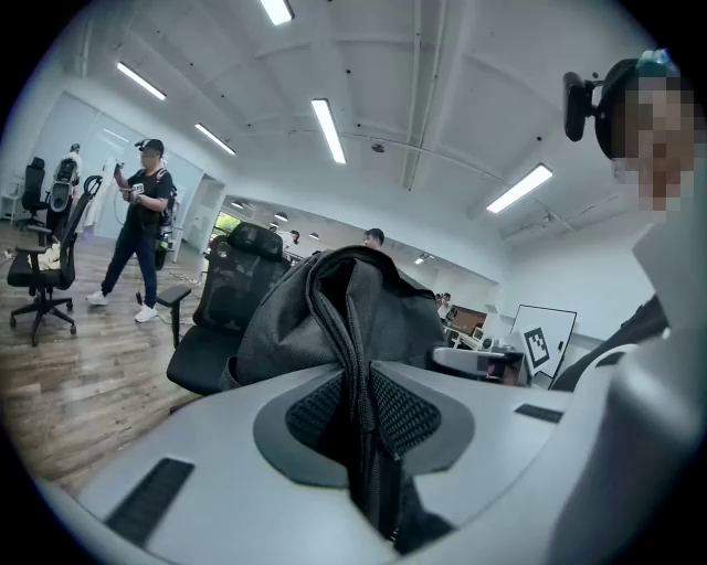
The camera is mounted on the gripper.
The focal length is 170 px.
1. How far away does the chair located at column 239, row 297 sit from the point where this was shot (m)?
About 0.93 m
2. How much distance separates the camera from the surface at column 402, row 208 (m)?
About 3.51 m
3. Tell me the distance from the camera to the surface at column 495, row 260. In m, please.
About 3.20 m
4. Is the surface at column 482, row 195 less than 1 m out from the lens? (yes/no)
No
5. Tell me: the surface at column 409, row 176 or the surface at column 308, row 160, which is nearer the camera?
The surface at column 409, row 176
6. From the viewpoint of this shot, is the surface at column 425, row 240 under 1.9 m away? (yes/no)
No
